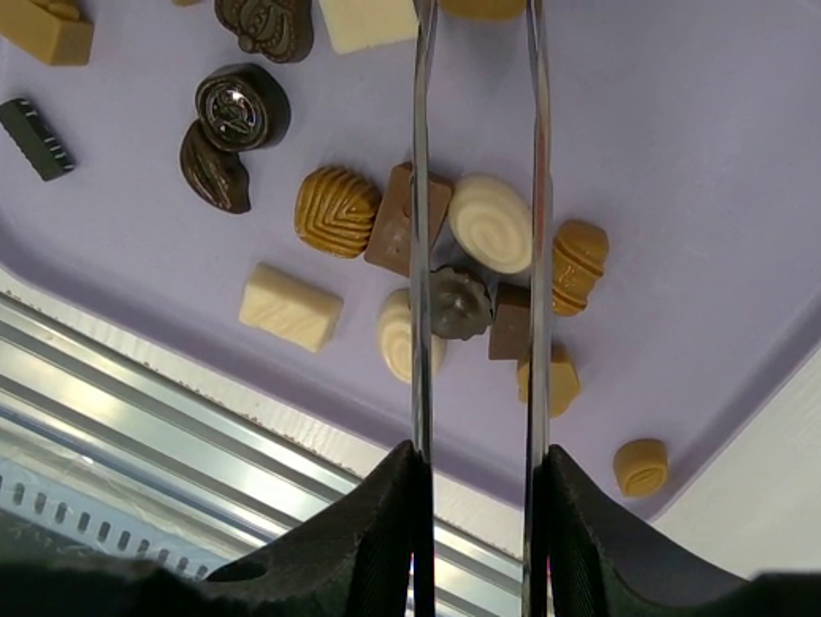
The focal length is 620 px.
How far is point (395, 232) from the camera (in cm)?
21.3
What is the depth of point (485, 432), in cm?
27.4
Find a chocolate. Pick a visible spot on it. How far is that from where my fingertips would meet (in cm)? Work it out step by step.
Where the fingertips would meet: at (480, 455), depth ≈ 14.9 cm
Chocolate: at (244, 111), depth ≈ 19.9 cm
Ahead = object depth - fingertip depth = 19.9 - 14.9 = 5.0 cm
Right of the fingertips ≈ -7.7 cm
Down from the fingertips ≈ -10.5 cm
Distance = √(ahead² + right² + down²) = √(5.0² + (-7.7)² + (-10.5)²) = 13.9 cm
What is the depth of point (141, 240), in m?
0.239
